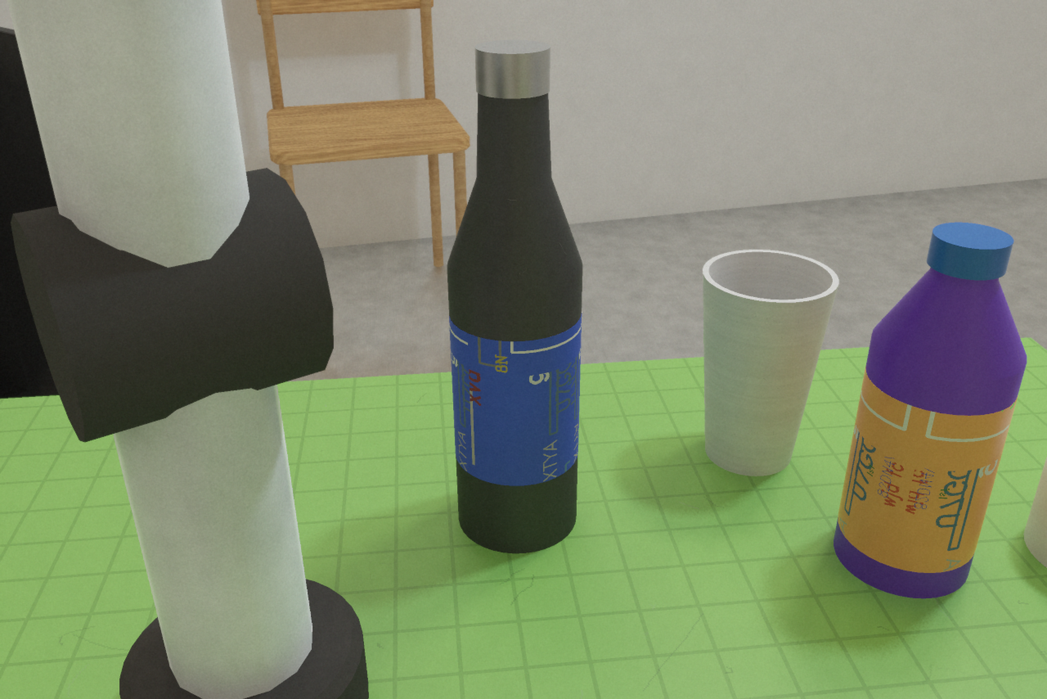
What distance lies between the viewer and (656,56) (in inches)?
108.82

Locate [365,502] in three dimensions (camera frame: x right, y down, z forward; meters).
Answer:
(-0.082, 0.079, 0.495)

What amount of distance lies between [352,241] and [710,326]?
7.861ft

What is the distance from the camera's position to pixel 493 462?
1.430ft

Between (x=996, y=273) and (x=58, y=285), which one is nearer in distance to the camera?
(x=58, y=285)

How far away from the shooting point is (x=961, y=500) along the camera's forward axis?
405 mm

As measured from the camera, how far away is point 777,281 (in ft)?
1.69

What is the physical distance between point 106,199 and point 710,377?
331mm

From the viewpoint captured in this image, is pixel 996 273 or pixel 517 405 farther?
pixel 517 405

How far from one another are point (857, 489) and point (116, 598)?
339 millimetres

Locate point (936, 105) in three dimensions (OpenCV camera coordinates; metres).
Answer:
(1.335, -0.786, 3.074)

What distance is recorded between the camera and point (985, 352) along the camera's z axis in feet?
1.24

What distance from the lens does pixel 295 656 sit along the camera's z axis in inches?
13.60

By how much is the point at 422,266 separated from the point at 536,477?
224.6 centimetres

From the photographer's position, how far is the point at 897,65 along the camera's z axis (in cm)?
297.3

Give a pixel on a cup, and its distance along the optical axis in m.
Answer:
(761, 354), 0.472 m

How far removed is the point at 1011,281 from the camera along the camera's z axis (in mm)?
2537

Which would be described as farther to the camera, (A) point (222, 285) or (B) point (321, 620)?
(B) point (321, 620)
